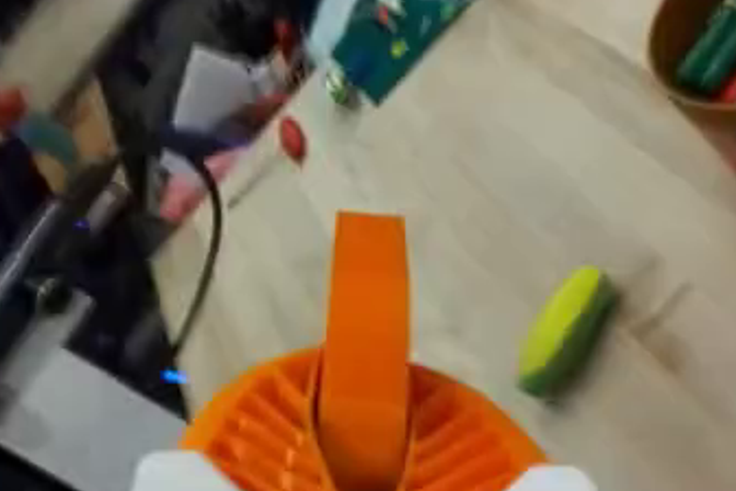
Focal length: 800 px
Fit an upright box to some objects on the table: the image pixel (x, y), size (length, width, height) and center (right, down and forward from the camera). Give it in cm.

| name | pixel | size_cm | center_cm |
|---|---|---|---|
| green and yellow object | [566, 332] | [8.4, 2.3, 3.7] | [12.5, 5.7, 50.1] |

